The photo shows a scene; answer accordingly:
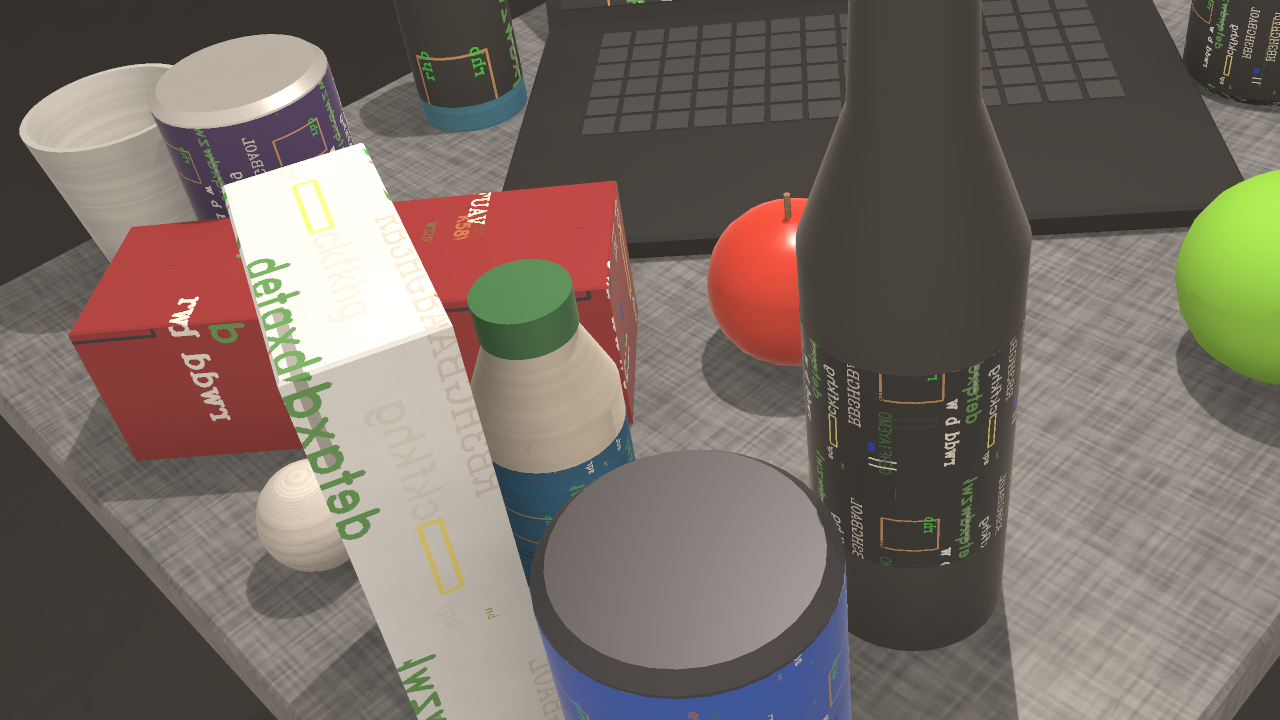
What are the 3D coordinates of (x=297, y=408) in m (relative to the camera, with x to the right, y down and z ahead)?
(-0.072, 0.010, 0.264)

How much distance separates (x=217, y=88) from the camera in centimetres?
51.0

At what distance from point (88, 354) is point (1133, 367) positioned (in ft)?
1.291

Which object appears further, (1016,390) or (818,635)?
(1016,390)

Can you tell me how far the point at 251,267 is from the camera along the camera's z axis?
0.961 feet

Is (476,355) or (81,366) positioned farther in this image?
(81,366)

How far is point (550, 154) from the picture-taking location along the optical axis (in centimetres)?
62.9

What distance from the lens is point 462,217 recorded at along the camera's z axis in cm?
49.2

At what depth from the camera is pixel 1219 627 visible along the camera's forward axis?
38.7 cm

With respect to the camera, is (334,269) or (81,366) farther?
(81,366)

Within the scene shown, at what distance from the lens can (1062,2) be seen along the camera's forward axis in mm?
678

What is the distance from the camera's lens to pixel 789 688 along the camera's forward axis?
0.277 m

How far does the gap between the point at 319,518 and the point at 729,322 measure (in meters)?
0.167

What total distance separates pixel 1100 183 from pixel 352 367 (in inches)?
15.55

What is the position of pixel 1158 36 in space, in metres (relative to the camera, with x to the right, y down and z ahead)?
(0.263, -0.164, 0.639)

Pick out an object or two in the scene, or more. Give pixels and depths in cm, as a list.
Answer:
- laptop (776, 98): 64.0 cm
- box (392, 435): 27.8 cm

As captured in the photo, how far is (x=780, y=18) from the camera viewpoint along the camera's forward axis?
0.709 meters

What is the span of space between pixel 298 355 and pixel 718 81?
0.436 metres
